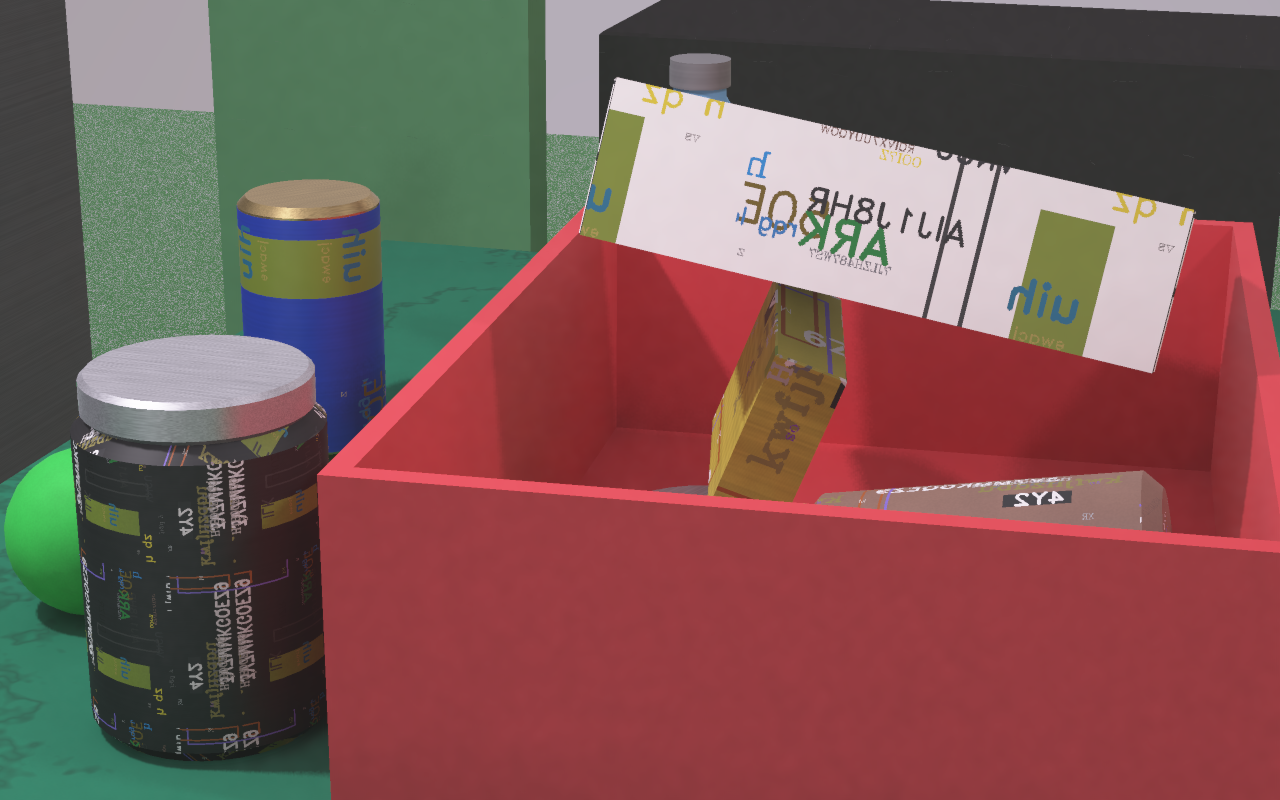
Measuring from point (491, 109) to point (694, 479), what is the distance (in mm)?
1925

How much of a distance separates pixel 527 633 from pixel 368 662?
55mm

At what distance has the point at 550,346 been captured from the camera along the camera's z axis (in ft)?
3.11

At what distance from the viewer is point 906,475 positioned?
103.3 cm

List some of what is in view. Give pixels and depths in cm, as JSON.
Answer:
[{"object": "can", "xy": [319, 290], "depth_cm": 102.7}, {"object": "jar", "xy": [201, 544], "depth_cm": 74.0}]

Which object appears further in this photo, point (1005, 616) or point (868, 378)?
point (868, 378)

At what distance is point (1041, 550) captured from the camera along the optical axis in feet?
2.15

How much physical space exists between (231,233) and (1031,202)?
7.782 feet

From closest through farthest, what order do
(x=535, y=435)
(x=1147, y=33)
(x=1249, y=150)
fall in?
1. (x=535, y=435)
2. (x=1249, y=150)
3. (x=1147, y=33)

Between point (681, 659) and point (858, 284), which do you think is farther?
point (858, 284)

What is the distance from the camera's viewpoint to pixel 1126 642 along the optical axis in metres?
0.66

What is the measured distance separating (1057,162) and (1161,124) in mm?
139

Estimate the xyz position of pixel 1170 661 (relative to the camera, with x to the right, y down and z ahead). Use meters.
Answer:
(0.156, 0.077, 0.658)

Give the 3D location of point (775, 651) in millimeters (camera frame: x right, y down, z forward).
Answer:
(41, 77, 683)

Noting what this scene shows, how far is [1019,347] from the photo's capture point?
1.04 meters

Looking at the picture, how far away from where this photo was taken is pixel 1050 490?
734 mm

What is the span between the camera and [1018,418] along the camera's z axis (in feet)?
3.45

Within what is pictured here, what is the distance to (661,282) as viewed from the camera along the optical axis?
106.7 centimetres
